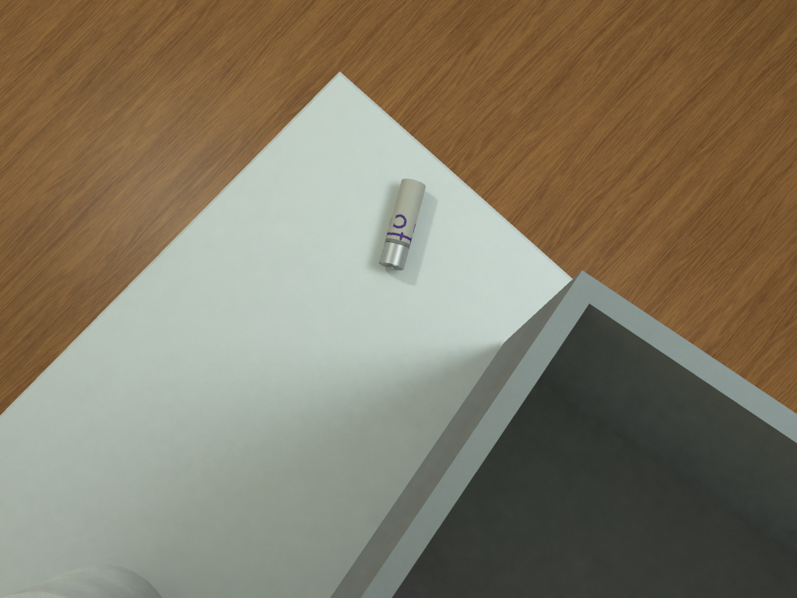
From the lens, the surface at [495, 476] is about 49.4 cm away.
The nearer to the camera, of the battery at pixel [402, 224] and the surface at [689, 33], is the battery at pixel [402, 224].
In this image, the depth of the surface at [524, 422] is roughly 49.8 cm.
The picture puts the surface at [535, 419] at a depth of 49.8 cm.
